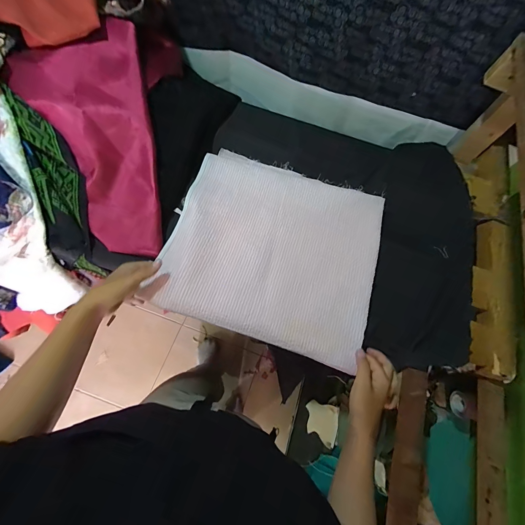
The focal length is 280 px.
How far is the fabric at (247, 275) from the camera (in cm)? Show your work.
Edges: (157, 256), (365, 329)
True span ≈ 41.6 cm
Apparent span = sqrt((365 - 157)^2 + (329 - 256)^2) = 220 px
Distance from the camera = focal length * true span / apparent span = 280 * 41.6 / 220 = 52.9 cm
